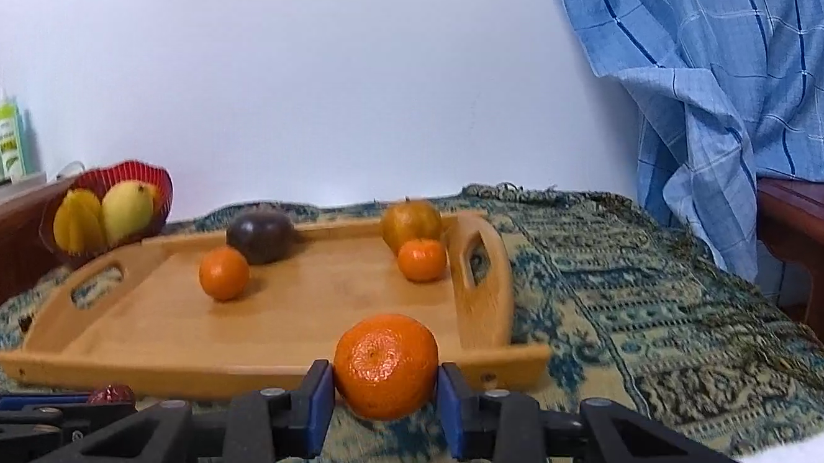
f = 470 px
the depth move for the orange at column 385, row 363 to reach the patterned cloth at column 631, row 301, relative to the camera, is farther
The orange at column 385, row 363, when compared with the dark purple fruit at column 261, row 234 in the photo, sits on the right.
To sit at the horizontal centre of the frame, the patterned cloth at column 631, row 301 should move left.
toward the orange at column 385, row 363, the camera-relative depth direction for the dark purple fruit at column 261, row 234: closer
In image terms, the vertical direction the dark purple fruit at column 261, row 234 must move to reach the orange at column 385, row 363 is down.
